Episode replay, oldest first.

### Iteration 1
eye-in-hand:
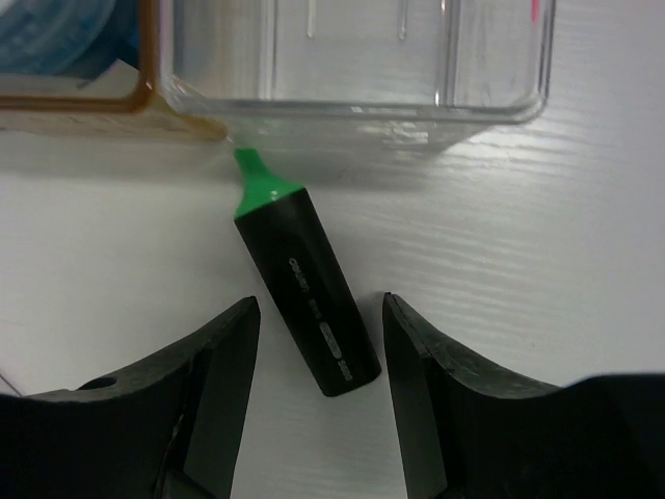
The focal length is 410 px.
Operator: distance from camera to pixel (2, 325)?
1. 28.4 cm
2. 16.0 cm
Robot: 2

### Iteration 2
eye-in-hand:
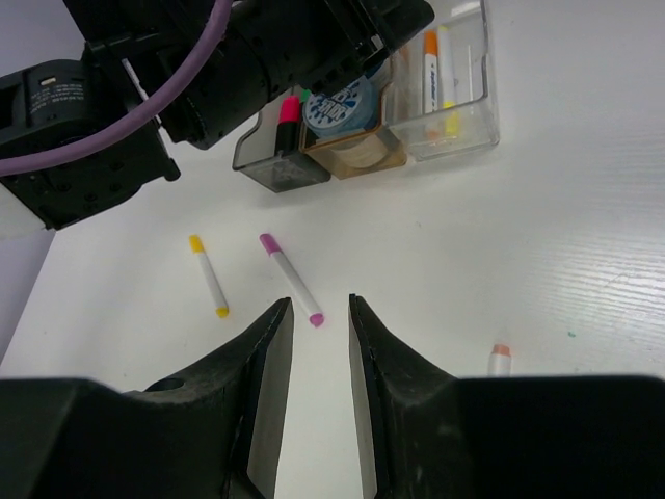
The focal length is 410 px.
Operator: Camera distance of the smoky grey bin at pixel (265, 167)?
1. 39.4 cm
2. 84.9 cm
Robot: 1
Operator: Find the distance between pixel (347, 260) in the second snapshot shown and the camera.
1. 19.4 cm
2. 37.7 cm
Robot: 2
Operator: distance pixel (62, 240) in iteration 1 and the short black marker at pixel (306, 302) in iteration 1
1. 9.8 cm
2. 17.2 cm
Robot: 1

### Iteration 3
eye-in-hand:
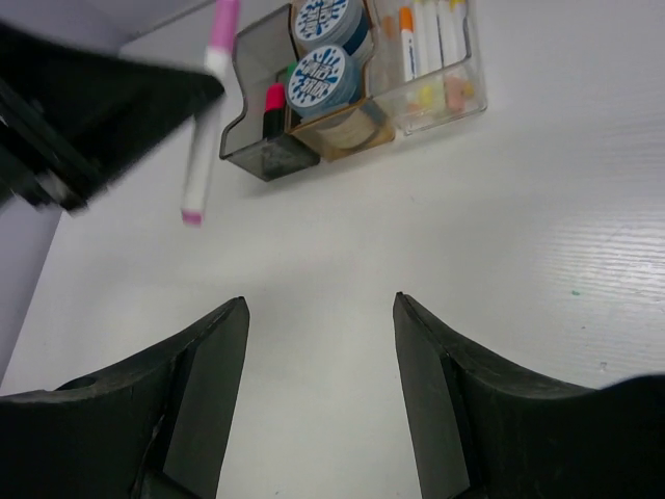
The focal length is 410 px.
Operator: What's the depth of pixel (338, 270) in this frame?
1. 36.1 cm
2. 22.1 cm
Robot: 1
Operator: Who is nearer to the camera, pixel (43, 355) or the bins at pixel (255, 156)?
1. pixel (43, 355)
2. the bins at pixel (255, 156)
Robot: 2
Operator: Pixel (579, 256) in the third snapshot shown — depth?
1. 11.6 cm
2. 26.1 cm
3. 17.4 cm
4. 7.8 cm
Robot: 2
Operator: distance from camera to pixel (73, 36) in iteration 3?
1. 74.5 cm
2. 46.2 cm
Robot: 1
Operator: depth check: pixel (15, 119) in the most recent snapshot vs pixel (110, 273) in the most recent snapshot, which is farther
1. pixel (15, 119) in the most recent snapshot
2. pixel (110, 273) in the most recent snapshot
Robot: 2
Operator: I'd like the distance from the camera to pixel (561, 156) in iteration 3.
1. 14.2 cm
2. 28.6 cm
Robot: 2
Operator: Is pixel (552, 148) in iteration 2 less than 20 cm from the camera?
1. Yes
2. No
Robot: 2
